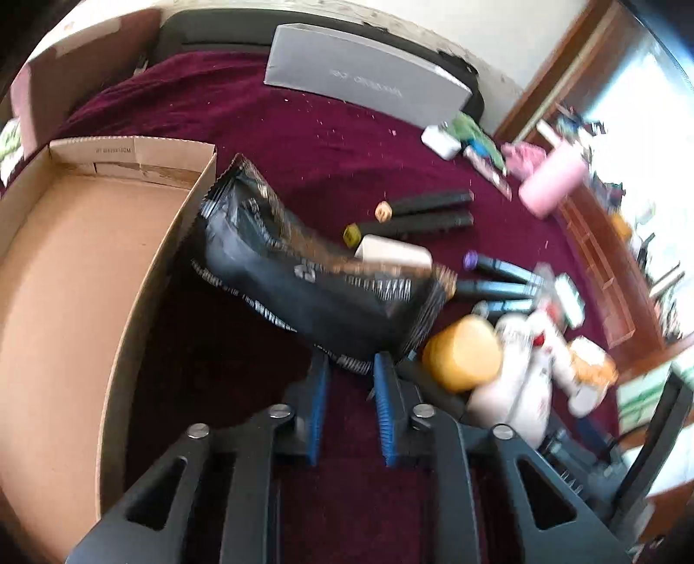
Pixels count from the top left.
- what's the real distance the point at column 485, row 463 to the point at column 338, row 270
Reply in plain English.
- Just about 9 cm.
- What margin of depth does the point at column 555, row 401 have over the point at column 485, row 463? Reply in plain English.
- 12 cm.
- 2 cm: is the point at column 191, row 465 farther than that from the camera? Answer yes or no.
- yes
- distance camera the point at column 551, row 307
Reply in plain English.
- The camera is 19 cm from the point at column 551, row 307.
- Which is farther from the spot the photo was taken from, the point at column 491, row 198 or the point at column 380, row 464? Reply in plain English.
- The point at column 491, row 198 sits farther back.
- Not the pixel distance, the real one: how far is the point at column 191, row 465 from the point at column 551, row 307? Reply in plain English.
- It's about 27 cm.
